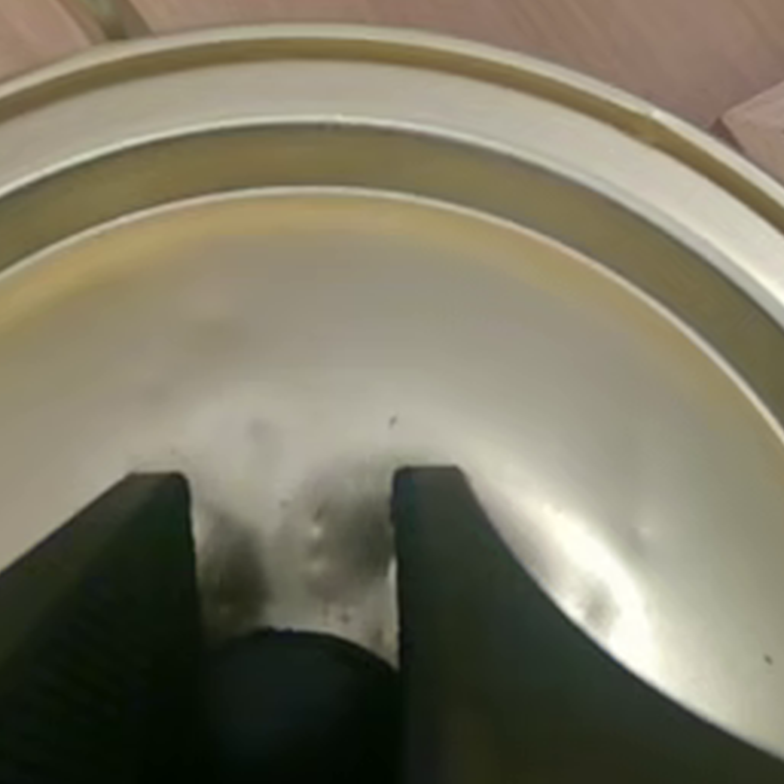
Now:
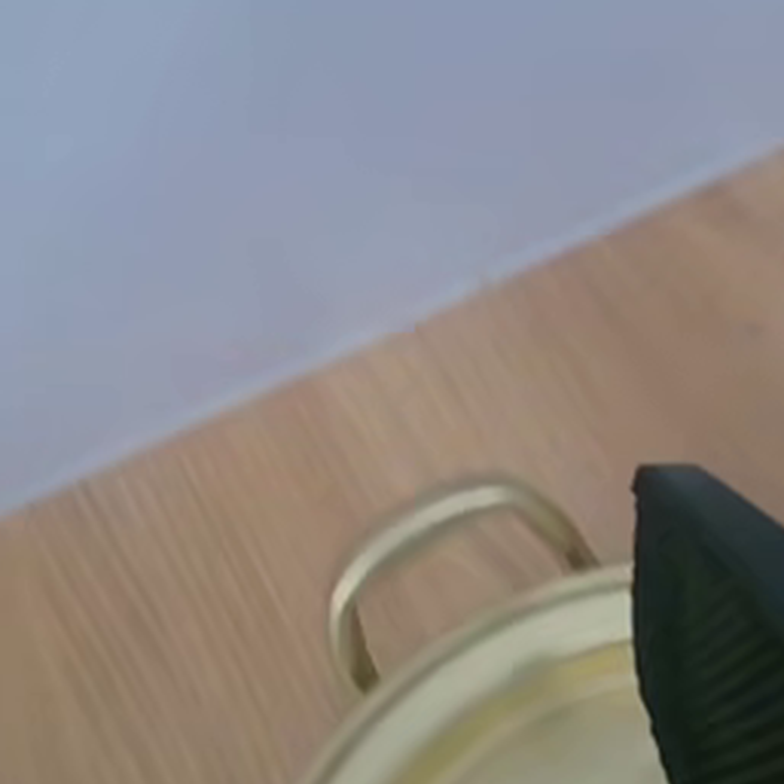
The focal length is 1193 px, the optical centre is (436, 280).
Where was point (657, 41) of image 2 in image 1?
out of view
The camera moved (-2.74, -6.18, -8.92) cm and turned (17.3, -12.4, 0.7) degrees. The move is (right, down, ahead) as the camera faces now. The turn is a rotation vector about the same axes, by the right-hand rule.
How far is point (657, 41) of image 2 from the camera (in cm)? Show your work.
Same point in image 1: out of view, so can't triangulate
Estimated depth: about 31.6 cm
